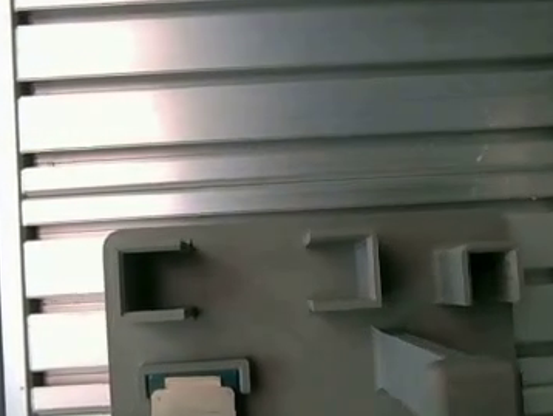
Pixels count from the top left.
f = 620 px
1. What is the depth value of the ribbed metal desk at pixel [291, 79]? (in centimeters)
~34.8 cm
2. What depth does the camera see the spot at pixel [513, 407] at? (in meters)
~0.186 m
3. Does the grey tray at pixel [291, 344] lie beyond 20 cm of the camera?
yep
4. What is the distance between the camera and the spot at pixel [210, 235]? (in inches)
~13.0 in
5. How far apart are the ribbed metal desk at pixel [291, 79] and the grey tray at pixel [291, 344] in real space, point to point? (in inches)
~5.7 in
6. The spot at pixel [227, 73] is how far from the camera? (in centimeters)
~34.7 cm
